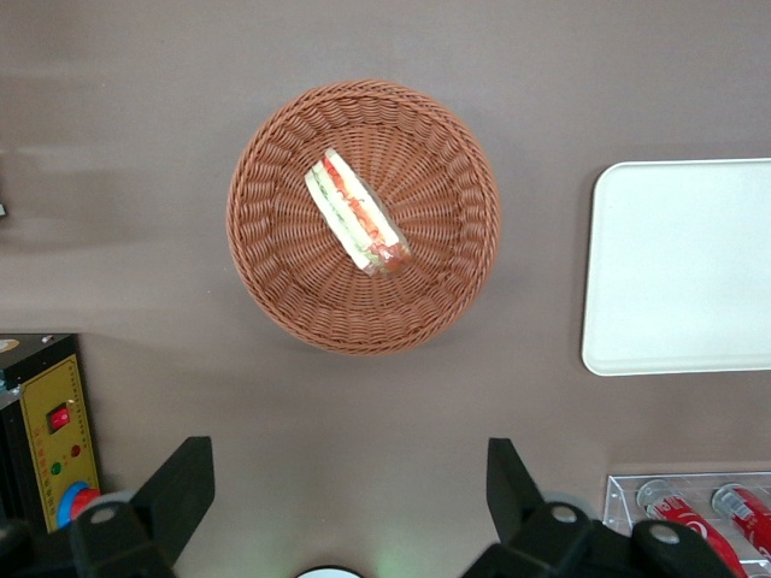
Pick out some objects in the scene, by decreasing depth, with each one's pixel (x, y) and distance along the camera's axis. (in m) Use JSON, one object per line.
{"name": "clear plastic bin", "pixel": [622, 511], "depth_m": 0.652}
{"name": "red soda can", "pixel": [659, 500], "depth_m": 0.623}
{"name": "white tray", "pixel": [680, 272], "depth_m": 0.575}
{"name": "brown wicker basket", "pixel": [431, 175], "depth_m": 0.530}
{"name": "black and yellow machine", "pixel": [48, 460], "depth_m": 0.517}
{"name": "wrapped sandwich", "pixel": [349, 206], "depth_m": 0.461}

